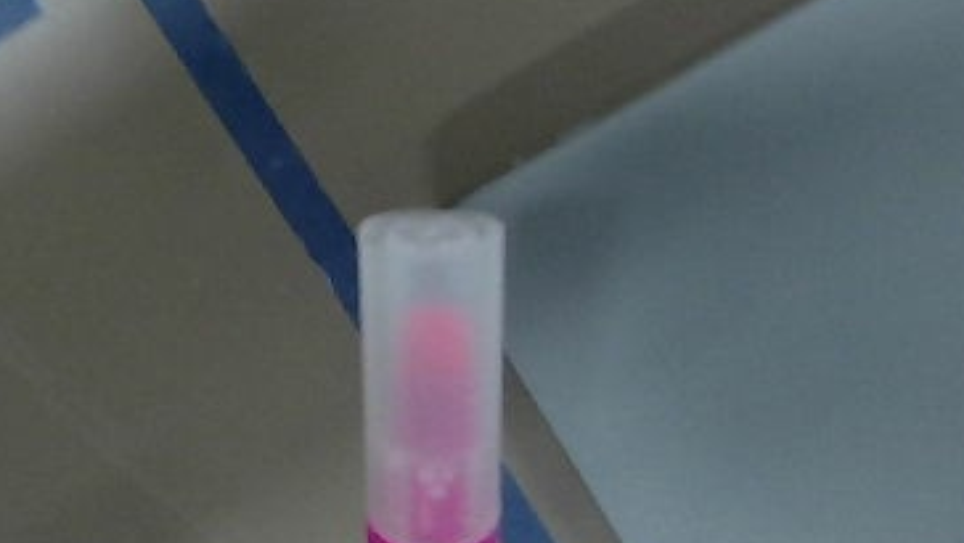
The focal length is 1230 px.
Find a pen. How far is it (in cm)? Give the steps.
Location: (427, 260)
Edge pixels: (369, 541), (493, 541)
Size in pixels = 493 - 369 = 124 px
Real size: about 1.5 cm
Depth = focal length * real size / size in pixels = 1230 * 1.5 / 124 = 14.9 cm
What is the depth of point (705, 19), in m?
0.238
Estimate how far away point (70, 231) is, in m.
0.253
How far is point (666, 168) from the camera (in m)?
0.240
